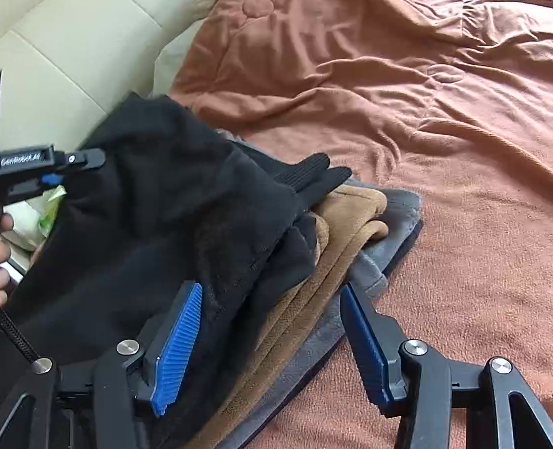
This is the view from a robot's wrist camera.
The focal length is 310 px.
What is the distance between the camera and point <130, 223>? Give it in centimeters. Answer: About 20.7 cm
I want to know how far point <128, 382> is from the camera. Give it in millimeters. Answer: About 66 mm
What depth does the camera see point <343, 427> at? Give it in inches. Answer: About 7.1 in
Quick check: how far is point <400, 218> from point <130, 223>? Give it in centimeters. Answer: About 18.6 cm
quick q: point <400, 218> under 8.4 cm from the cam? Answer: No
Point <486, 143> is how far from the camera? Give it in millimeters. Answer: About 272 mm
